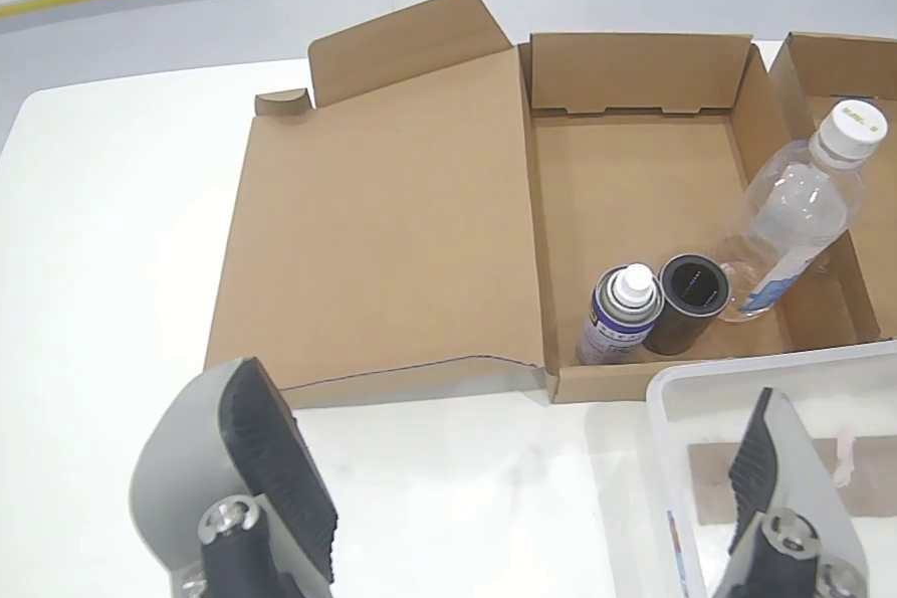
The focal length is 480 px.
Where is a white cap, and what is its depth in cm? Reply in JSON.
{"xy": [852, 132], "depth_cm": 23.5}
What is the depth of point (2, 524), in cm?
33.7
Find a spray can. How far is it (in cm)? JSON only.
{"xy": [629, 293], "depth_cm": 28.9}
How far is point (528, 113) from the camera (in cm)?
45.4
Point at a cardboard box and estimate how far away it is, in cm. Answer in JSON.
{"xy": [428, 227], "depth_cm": 37.6}
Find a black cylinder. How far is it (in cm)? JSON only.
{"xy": [696, 289], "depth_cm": 34.0}
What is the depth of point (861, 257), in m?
0.422
